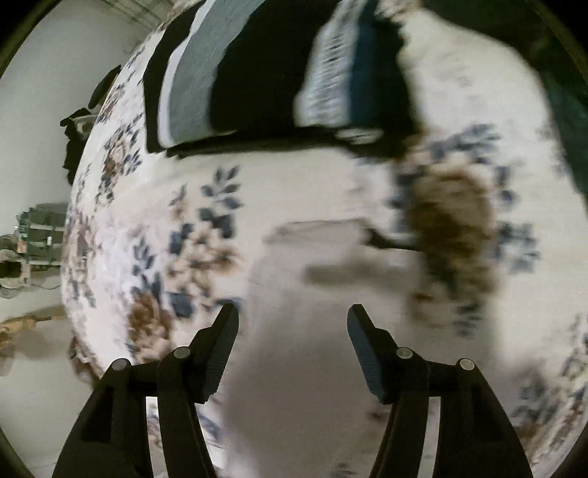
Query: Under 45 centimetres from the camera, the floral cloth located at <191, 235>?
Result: yes
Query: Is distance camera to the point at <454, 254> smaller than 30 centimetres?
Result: yes
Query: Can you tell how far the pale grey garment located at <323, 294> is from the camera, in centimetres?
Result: approximately 23.9 centimetres
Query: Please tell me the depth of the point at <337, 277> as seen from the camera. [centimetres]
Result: approximately 23.6 centimetres
